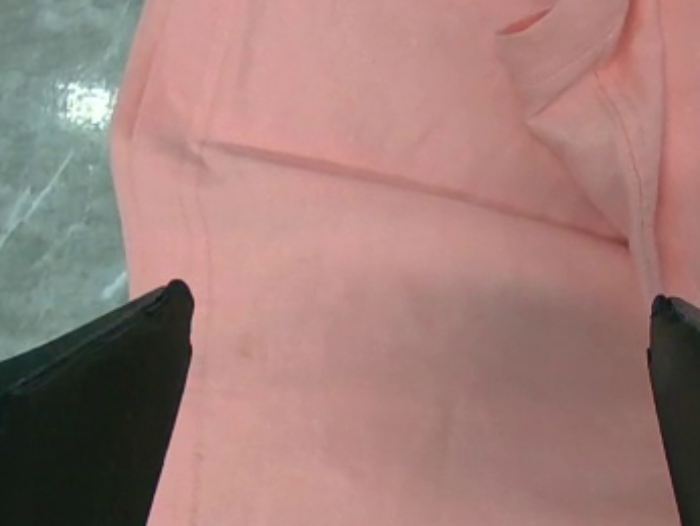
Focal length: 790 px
Please report the distance between the lens and the point at (413,328). [m]
0.32
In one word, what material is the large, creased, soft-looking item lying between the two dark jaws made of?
Fabric
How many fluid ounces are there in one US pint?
There are 16 US fluid ounces in one US pint.
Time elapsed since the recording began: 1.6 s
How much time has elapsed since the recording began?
The time elapsed since the recording began is 1.6 s.
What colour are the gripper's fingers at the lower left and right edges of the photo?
Black
What's the length of the vector from the spot at (415,373) to the point at (330,118)? [m]
0.11
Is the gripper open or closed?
The gripper is open.
